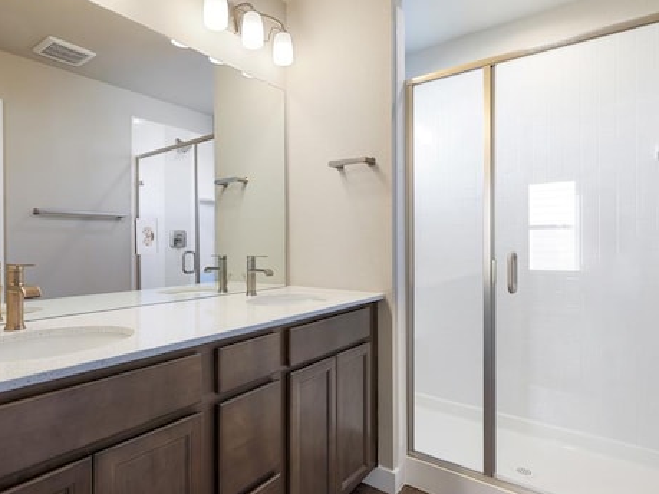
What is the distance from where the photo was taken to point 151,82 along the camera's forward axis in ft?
5.21

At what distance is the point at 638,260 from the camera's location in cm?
208

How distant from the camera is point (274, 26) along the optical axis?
7.01 ft

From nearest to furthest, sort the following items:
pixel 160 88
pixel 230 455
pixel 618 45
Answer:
pixel 230 455, pixel 160 88, pixel 618 45

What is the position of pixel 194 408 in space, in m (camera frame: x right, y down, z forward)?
(-0.36, 0.43, 1.05)

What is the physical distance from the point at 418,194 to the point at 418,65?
1.10 metres

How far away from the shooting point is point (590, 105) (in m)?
2.18

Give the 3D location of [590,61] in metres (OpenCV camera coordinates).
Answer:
(1.37, -0.98, 2.16)

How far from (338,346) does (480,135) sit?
1.58 metres

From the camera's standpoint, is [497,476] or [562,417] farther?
[562,417]

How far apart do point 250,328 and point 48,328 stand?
1.89 feet

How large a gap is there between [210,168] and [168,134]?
0.25 m

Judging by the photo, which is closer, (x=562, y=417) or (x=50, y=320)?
(x=50, y=320)

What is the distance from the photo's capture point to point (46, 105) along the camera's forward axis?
129 cm

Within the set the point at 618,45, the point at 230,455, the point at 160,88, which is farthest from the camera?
the point at 618,45

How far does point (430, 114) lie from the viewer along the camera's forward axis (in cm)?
241

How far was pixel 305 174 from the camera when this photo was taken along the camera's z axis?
83.8 inches

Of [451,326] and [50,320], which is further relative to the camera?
[451,326]

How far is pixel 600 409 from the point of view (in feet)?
7.17

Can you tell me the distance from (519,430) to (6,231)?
2.61m

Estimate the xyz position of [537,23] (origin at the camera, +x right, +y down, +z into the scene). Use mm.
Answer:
(1197, -1289, 2362)

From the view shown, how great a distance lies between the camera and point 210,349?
1.09 meters

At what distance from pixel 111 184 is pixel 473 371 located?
219 centimetres
